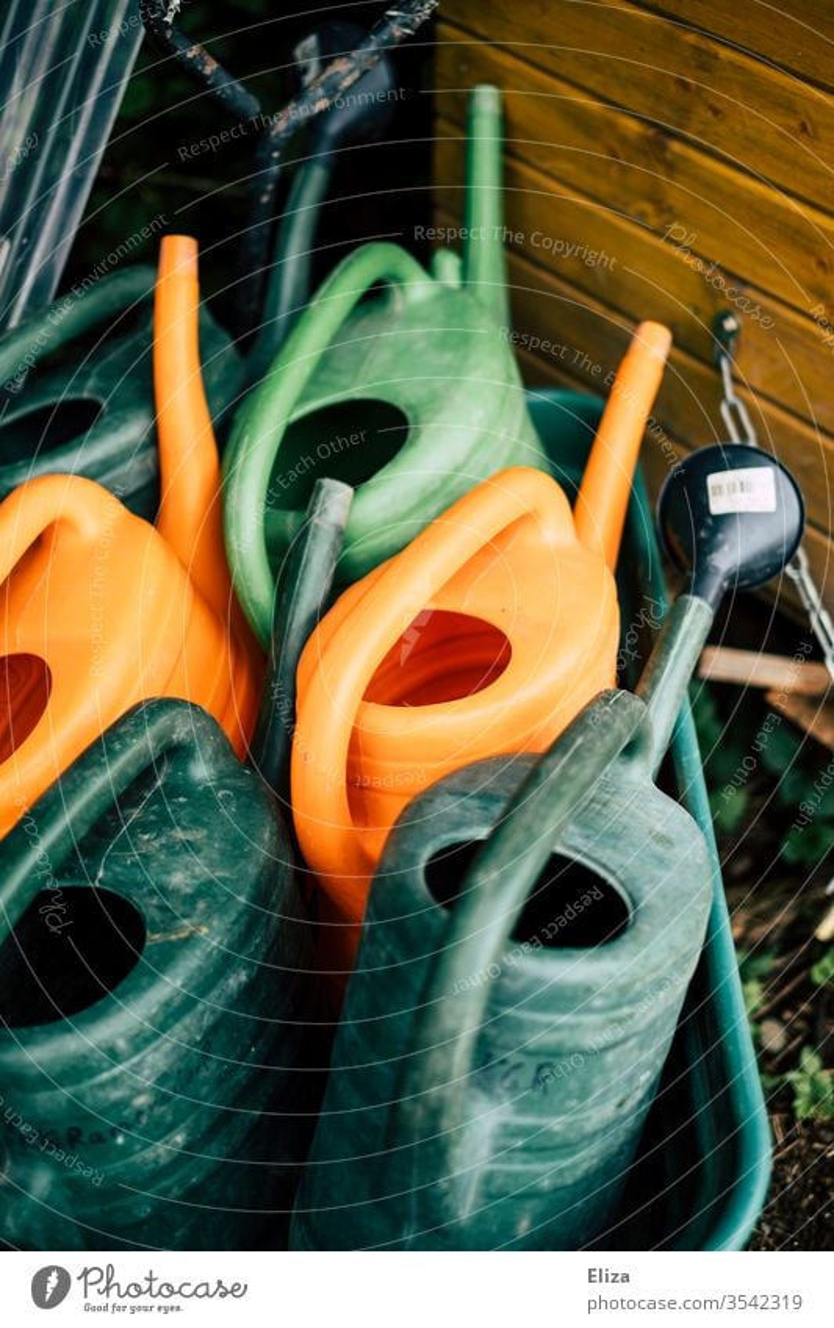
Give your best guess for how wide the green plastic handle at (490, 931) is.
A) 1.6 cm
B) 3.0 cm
B
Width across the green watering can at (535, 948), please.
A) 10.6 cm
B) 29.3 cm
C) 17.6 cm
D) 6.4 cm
C
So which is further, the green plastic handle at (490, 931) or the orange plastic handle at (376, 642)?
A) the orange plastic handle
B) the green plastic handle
A
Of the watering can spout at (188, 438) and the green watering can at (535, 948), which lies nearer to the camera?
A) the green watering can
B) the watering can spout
A
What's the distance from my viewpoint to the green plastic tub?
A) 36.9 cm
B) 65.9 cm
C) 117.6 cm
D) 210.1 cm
C
